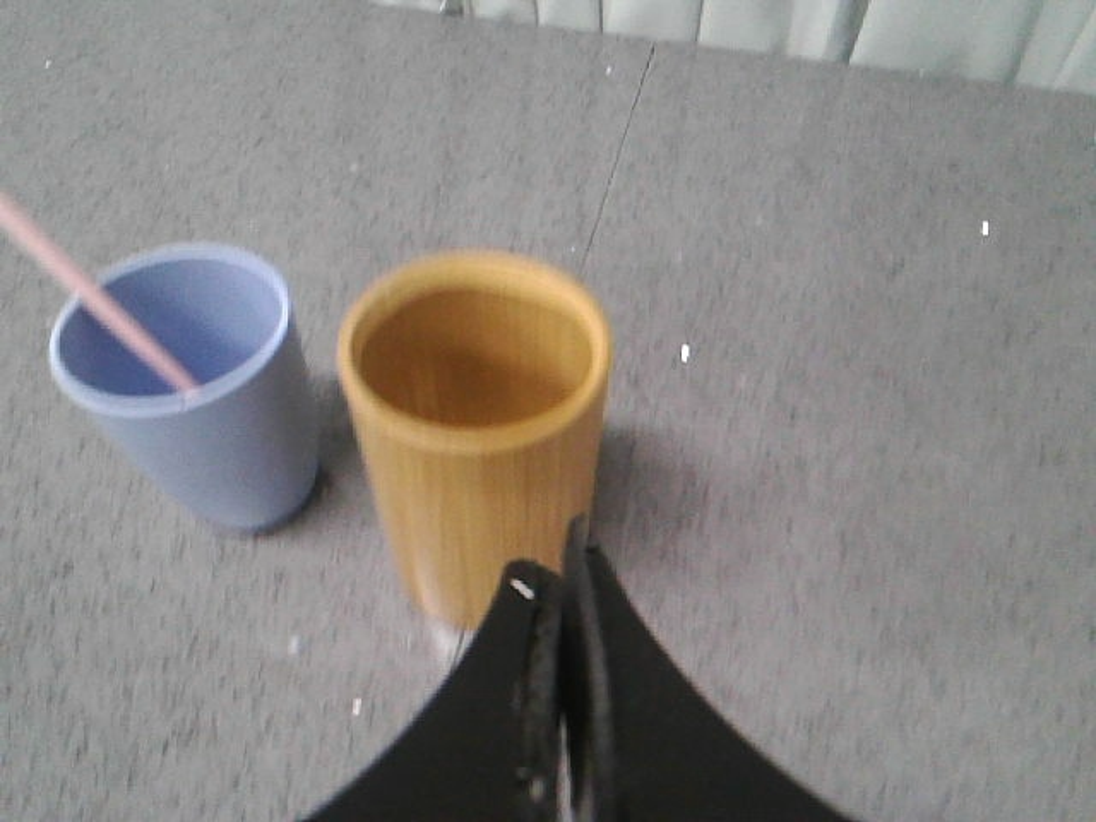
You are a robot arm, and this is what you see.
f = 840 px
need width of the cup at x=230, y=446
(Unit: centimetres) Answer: 11.0 cm
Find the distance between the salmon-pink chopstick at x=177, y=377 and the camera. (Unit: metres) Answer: 0.316 m
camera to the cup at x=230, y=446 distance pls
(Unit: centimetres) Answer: 29.3 cm
